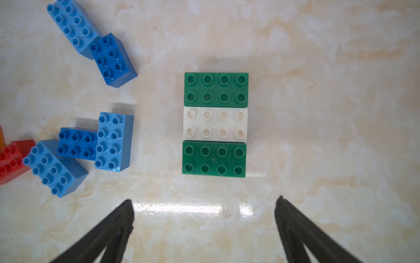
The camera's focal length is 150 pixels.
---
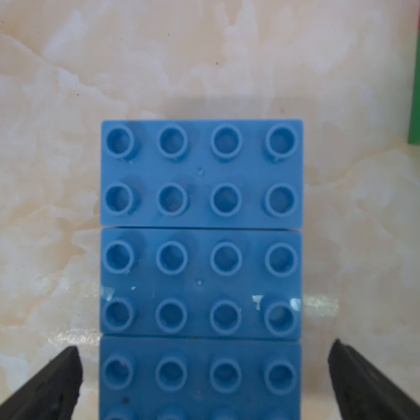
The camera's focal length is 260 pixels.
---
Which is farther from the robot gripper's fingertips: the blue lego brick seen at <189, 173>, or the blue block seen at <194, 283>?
The blue lego brick.

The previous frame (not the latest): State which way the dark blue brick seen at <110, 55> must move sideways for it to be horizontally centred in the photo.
Right.

